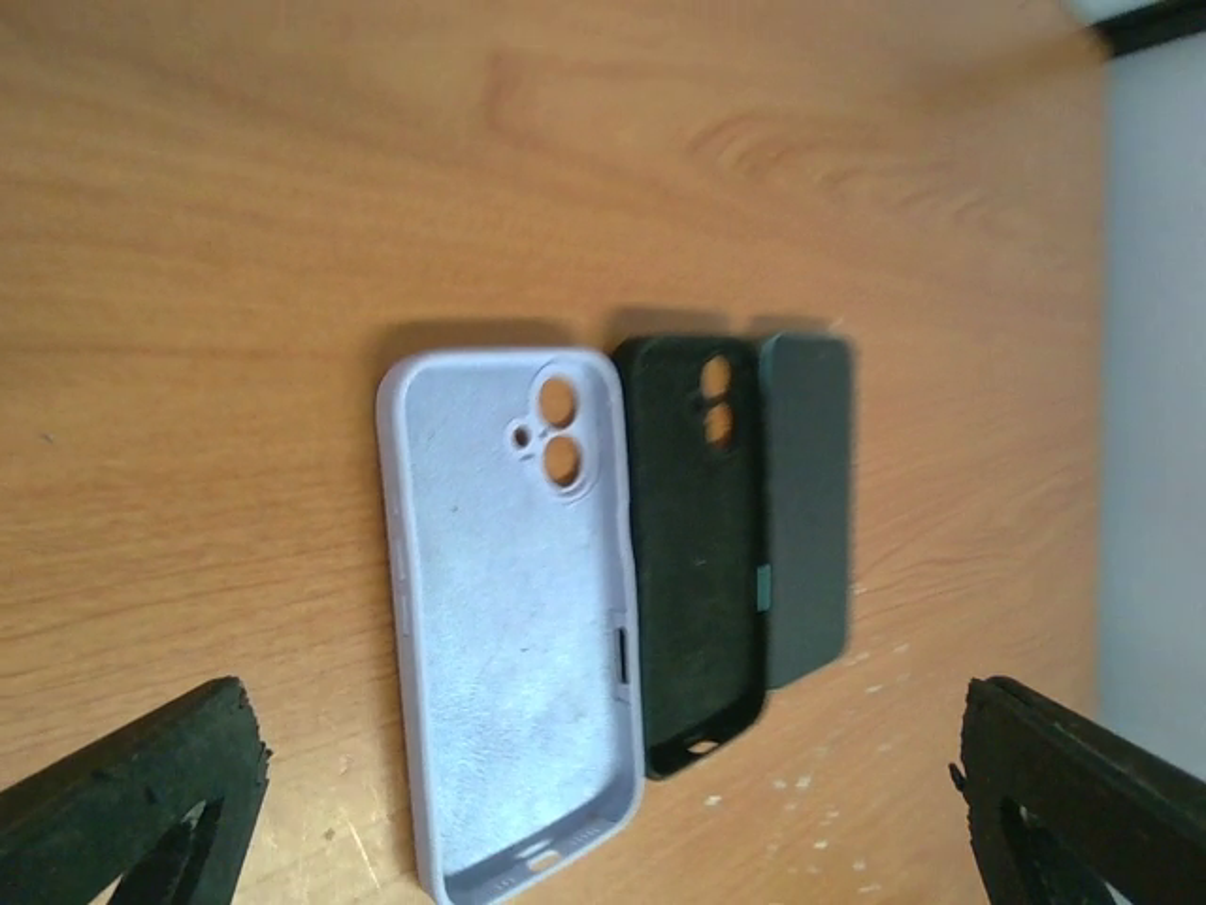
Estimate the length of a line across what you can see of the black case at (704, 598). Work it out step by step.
Physical span ≈ 15.3 cm
Edges: (685, 336), (716, 746)
Span in the image = sqrt((716 - 685)^2 + (746 - 336)^2) = 411 px
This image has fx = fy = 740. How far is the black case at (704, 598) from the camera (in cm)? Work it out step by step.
Depth = focal length * physical span / span in the image = 740 * 15.3 / 411 = 27.5 cm
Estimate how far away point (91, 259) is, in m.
0.14
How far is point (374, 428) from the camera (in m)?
0.18
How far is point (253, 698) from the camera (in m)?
0.17
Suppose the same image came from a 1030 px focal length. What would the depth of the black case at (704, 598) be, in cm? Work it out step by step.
Depth = focal length * physical span / span in the image = 1030 * 15.3 / 411 = 38.3 cm
